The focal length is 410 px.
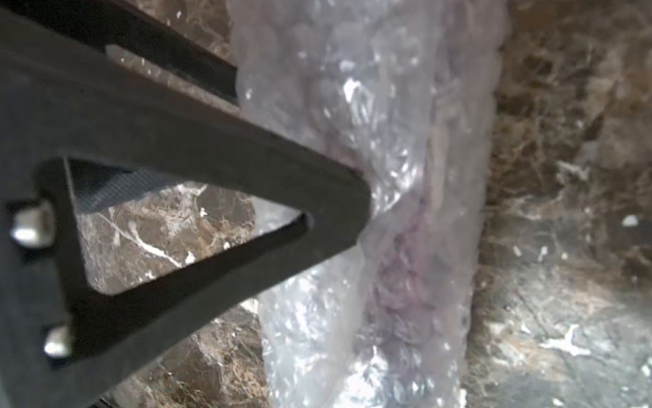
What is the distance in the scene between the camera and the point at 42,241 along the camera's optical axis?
0.205ft

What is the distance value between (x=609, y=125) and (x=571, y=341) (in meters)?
0.063

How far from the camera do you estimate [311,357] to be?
0.380 ft

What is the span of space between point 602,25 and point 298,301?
104 millimetres

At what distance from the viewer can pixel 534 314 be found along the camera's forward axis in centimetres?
13.1

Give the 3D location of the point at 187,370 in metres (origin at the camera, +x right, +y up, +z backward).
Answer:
(-0.099, -0.113, -0.288)

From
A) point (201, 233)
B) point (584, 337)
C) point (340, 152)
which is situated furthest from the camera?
point (201, 233)

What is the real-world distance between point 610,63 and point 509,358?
0.091m

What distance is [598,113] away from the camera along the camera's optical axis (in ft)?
0.366

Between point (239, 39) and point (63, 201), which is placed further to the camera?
point (239, 39)

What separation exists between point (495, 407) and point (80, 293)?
0.468 ft

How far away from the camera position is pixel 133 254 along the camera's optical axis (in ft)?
0.955

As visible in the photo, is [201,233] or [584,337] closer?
[584,337]

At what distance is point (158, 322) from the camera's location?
80 mm

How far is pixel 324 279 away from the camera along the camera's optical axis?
10.9 centimetres

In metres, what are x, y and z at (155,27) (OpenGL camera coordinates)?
(-0.049, 0.047, -0.127)

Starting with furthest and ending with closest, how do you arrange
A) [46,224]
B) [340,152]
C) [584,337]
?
[584,337], [340,152], [46,224]

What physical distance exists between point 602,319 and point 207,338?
0.719 feet

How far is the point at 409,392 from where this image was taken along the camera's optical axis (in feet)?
0.377

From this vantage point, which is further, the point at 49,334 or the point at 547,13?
the point at 547,13

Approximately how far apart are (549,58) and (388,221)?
63 millimetres

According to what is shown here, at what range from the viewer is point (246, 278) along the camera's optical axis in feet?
0.292

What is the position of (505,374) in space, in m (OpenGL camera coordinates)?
(0.066, -0.058, -0.142)
